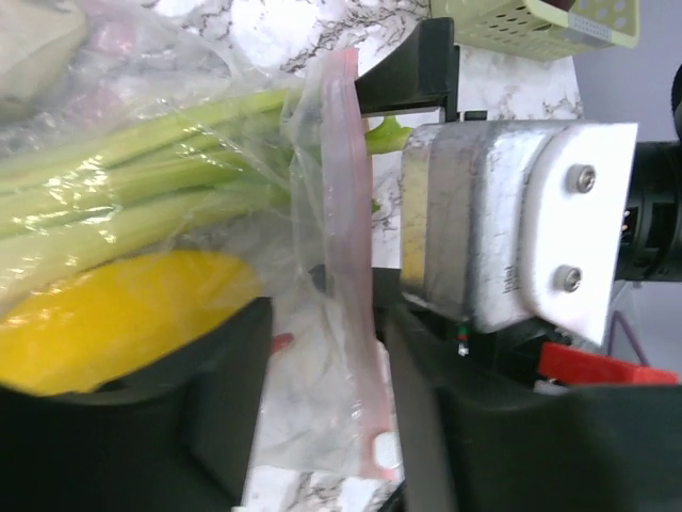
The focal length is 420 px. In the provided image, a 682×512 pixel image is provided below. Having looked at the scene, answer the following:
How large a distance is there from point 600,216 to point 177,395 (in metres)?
0.087

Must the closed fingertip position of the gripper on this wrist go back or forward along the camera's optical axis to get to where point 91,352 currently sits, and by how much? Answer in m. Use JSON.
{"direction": "forward", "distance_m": 0.039}

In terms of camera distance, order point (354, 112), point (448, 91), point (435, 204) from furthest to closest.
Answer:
1. point (354, 112)
2. point (448, 91)
3. point (435, 204)

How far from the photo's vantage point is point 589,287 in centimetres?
8.8

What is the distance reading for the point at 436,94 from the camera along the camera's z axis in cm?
13.0

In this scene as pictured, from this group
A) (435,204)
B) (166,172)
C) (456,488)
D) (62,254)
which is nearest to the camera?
(456,488)

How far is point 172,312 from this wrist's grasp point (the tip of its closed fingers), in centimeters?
10.4

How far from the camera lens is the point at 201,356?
0.298 feet

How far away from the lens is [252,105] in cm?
23.0

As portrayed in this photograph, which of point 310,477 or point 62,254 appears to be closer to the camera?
point 62,254

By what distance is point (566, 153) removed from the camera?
76mm

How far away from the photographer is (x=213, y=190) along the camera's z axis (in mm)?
232

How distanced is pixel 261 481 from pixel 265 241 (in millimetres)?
147

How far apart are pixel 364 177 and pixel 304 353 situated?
0.155 meters

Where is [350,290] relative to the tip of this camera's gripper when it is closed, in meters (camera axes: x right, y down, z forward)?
(0.009, -0.008, 0.000)

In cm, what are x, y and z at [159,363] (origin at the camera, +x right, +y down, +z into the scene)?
(-3.9, 2.2, 8.8)

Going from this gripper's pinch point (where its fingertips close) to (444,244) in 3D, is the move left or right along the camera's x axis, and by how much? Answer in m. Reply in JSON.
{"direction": "right", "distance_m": 0.027}

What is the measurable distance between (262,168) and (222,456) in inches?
7.10

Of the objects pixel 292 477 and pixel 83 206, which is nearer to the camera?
pixel 83 206

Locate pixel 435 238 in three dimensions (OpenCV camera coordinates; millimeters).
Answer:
(19, -5, 89)

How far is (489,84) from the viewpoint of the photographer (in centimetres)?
38.7

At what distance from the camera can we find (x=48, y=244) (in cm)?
18.6

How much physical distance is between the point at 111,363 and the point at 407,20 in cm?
30.8

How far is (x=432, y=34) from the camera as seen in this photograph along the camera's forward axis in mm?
123

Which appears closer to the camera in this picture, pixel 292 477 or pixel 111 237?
pixel 111 237

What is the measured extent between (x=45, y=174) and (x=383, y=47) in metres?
0.234

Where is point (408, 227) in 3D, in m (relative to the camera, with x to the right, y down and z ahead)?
(0.015, -0.008, 0.097)
